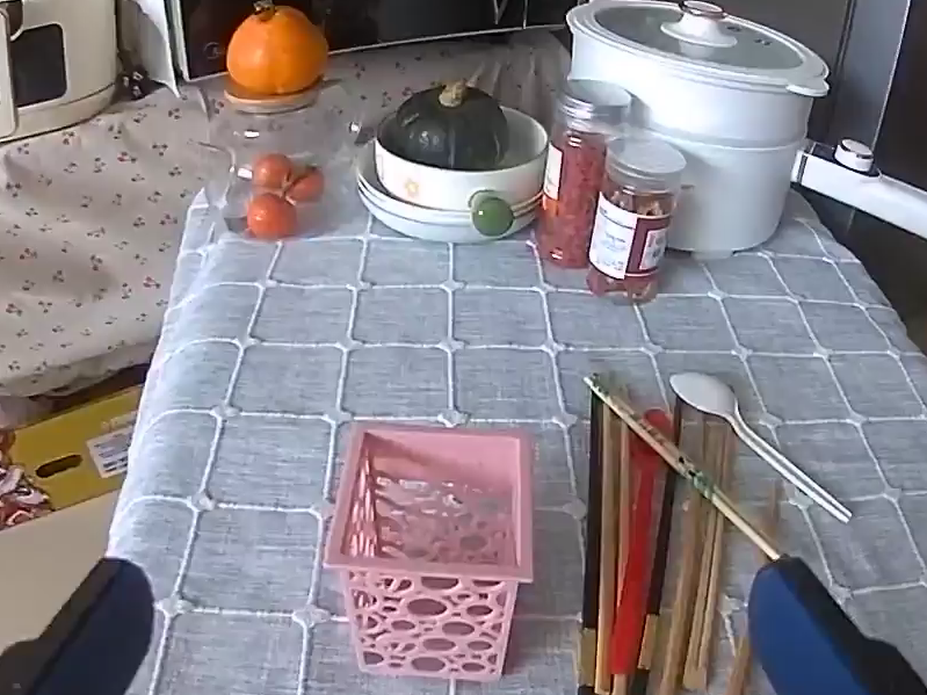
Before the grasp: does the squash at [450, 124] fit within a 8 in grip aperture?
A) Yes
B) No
A
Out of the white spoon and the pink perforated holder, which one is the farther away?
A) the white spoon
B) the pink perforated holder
A
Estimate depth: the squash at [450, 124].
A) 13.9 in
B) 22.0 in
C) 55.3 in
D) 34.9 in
B
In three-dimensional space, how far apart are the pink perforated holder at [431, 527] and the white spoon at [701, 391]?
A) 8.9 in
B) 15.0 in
A
